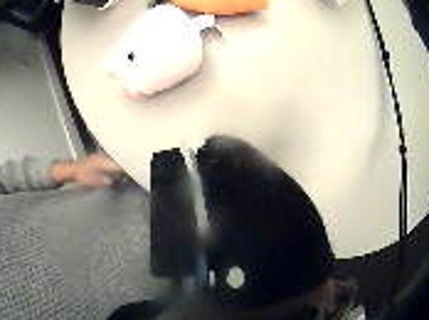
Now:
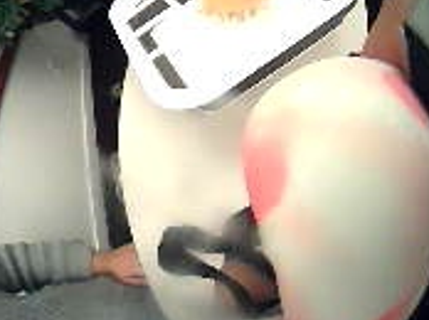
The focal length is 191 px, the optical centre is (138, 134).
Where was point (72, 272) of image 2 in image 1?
[53, 187]
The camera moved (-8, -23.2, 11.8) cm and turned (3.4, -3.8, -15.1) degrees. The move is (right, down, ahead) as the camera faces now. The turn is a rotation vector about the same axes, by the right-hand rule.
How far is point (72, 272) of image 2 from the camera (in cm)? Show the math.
In image 1: (53, 187)
Lens distortion: too large to triangulate
Estimated depth ≈ 40.4 cm
